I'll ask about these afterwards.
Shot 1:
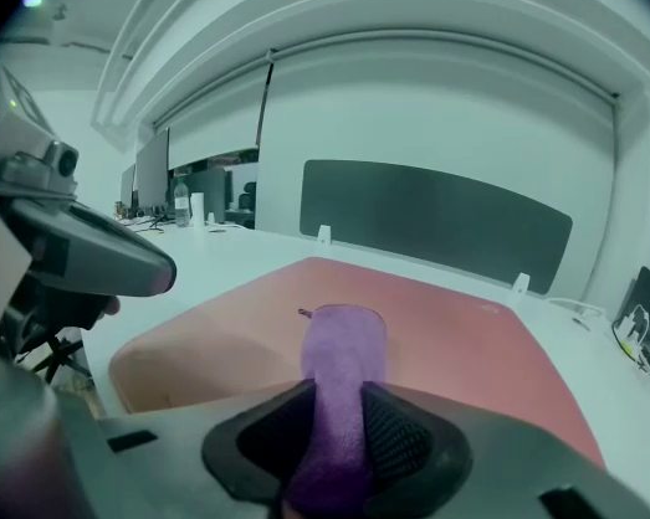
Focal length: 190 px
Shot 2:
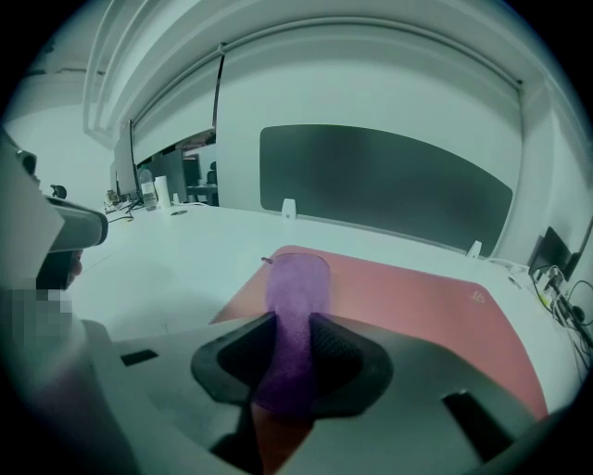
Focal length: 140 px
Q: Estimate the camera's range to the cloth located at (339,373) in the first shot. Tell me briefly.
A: 0.10 metres, roughly.
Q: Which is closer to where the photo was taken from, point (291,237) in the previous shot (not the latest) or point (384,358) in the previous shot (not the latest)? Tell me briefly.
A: Should be point (384,358) in the previous shot (not the latest).
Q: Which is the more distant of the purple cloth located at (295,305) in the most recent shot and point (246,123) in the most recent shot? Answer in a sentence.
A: It's point (246,123) in the most recent shot.
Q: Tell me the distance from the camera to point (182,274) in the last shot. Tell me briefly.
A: Around 0.17 metres.
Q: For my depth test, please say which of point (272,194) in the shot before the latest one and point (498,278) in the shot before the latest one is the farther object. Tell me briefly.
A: Farther: point (272,194) in the shot before the latest one
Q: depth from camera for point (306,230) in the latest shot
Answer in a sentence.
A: That's 0.33 metres.
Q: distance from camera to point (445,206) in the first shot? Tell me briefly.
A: Somewhere near 0.42 metres.
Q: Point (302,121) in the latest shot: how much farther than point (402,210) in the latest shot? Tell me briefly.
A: 0.20 metres, approximately.
